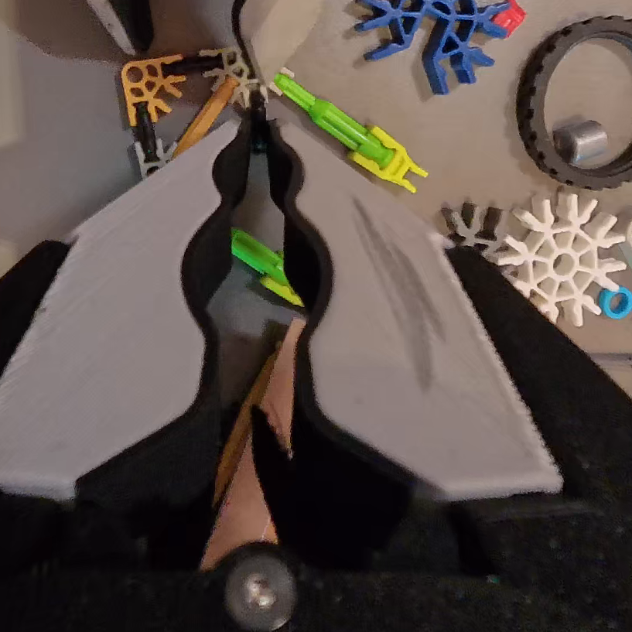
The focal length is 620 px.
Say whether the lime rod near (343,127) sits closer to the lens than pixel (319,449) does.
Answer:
No.
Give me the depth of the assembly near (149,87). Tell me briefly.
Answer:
It's about 0.135 m away.
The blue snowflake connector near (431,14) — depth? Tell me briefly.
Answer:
Approximately 0.143 m.
